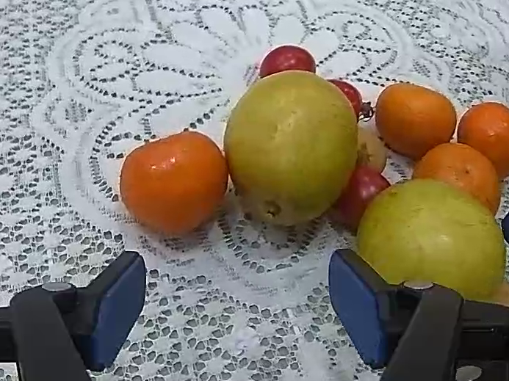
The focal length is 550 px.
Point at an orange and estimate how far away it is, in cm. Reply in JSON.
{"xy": [174, 180], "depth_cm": 21.7}
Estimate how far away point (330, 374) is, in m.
0.21
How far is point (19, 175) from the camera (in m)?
0.25
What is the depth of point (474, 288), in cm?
18.8
